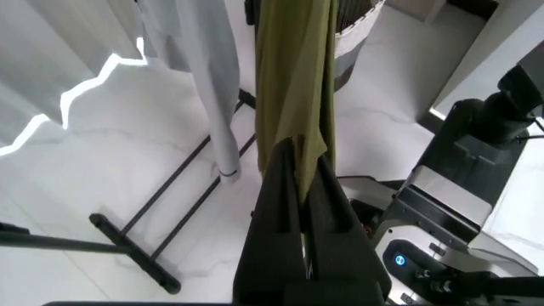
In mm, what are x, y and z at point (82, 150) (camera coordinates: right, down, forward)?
(-743, -12, 1085)

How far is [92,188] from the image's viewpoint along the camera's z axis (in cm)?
102.6

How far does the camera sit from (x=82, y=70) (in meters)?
1.13

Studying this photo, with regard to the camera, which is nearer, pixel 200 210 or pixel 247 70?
pixel 200 210

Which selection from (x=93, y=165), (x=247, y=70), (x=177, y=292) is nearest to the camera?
(x=177, y=292)

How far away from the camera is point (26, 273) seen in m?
0.91

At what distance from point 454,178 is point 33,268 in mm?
1262

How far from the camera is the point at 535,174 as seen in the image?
40.68 inches

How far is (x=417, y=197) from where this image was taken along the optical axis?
20.73 inches

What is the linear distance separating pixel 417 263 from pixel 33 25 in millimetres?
1284

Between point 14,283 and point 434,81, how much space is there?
1786mm

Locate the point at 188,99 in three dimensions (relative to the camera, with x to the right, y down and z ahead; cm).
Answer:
(-35.0, -23.2, 118.1)

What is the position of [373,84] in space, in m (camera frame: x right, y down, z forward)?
(0.460, -0.308, 1.218)

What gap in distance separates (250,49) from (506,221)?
3.995 ft

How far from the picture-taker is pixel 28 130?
1085 millimetres

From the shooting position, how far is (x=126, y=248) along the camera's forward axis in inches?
35.06

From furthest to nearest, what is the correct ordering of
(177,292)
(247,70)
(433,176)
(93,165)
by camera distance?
(247,70) > (93,165) > (177,292) > (433,176)

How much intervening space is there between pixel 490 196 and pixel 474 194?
1.11 inches

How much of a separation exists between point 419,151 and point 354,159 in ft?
0.89

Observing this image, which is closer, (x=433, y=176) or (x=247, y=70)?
(x=433, y=176)

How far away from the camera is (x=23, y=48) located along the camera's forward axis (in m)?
0.92

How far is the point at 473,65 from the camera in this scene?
0.88 meters
